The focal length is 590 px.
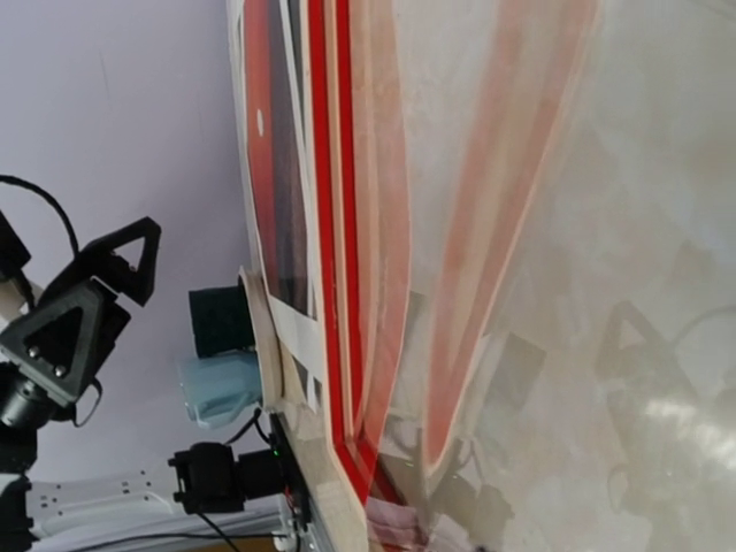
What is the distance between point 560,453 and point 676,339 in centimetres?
6.2

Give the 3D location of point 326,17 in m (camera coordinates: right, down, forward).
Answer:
(-0.019, -0.136, 0.293)

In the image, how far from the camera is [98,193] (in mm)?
794

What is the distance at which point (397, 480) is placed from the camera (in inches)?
12.60

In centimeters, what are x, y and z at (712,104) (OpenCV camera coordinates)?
(6.6, -3.2, 9.8)

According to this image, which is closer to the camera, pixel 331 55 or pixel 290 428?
pixel 331 55

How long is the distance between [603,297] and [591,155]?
0.035 metres

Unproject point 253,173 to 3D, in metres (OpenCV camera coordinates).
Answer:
(-0.122, -0.116, 0.648)

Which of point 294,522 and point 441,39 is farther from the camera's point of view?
point 294,522

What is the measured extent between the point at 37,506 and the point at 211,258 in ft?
1.401

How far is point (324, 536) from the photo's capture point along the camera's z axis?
60.0cm

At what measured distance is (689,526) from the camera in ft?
0.382

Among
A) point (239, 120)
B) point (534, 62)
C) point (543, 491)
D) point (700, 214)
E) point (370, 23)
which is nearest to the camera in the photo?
point (700, 214)

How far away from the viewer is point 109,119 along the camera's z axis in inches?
30.42

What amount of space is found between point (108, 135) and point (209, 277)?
260mm

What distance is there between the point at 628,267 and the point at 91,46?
81.1 centimetres

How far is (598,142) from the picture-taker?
0.131 metres

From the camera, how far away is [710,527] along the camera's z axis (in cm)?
11.1

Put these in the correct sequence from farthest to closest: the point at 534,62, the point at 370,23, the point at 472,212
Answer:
1. the point at 370,23
2. the point at 472,212
3. the point at 534,62

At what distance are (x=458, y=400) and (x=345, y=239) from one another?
129mm

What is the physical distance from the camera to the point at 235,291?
770 millimetres

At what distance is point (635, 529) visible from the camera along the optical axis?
0.135 metres

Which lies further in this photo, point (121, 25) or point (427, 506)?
point (121, 25)
